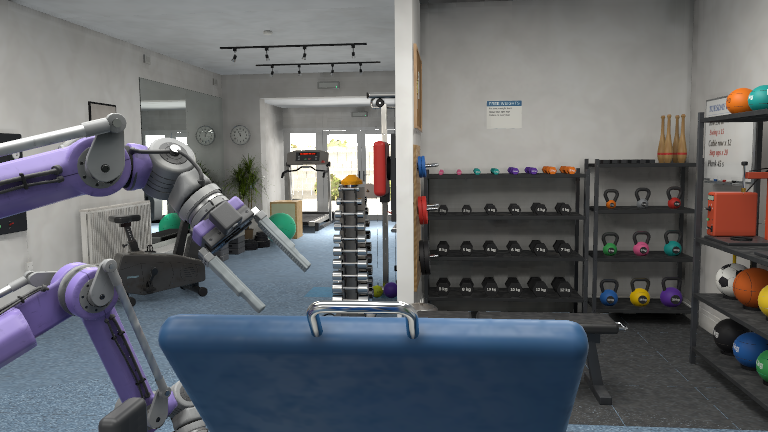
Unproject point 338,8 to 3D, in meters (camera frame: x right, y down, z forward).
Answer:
(-0.407, -1.856, 5.682)

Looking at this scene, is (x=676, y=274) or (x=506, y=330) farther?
(x=676, y=274)

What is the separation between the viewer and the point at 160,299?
6340 millimetres

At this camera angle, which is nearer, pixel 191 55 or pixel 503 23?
pixel 503 23

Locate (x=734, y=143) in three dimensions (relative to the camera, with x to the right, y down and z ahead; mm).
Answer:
(2495, -516, 4520)

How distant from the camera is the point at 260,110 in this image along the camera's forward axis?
1016.1cm

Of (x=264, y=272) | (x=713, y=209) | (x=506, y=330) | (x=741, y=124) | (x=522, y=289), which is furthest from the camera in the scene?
(x=264, y=272)

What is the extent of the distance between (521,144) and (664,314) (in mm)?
1934

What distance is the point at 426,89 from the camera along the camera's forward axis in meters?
5.602

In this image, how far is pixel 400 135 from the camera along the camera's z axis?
4.460 m

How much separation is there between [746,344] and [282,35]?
17.364ft

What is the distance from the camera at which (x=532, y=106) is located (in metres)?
5.522

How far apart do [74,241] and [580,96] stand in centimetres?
493.0

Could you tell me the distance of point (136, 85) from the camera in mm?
7410

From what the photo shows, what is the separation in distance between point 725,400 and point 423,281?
2718 millimetres

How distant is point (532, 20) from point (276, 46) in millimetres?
3298

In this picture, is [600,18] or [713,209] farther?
[600,18]

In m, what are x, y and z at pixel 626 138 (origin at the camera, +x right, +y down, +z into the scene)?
(2.087, -0.667, 5.465)

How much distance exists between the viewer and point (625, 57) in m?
5.404

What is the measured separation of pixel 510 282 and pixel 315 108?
364.59 inches

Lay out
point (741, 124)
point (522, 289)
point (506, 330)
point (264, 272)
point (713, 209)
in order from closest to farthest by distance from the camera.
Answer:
point (506, 330) < point (713, 209) < point (741, 124) < point (522, 289) < point (264, 272)

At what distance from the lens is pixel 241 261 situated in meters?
8.607

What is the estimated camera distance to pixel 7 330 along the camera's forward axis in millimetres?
1078
